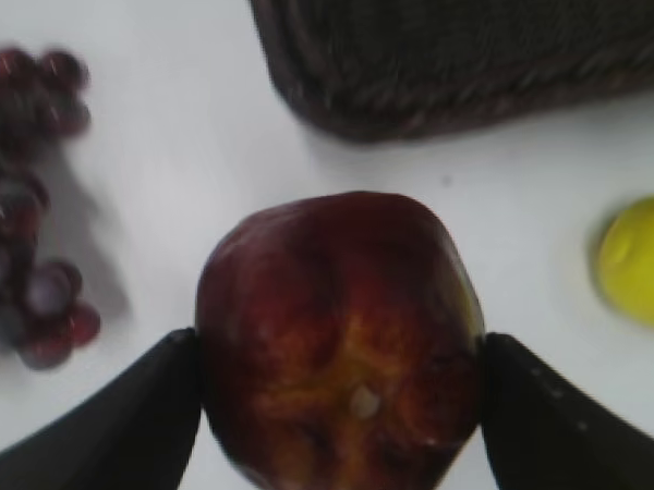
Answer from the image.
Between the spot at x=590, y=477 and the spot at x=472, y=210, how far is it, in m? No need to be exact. 0.27 meters
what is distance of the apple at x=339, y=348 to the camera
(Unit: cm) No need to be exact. 10 centimeters
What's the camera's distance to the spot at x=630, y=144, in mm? 359 millimeters
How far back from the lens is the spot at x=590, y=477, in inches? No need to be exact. 3 inches
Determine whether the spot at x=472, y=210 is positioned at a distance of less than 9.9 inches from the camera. no
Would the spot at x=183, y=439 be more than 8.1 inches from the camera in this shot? no
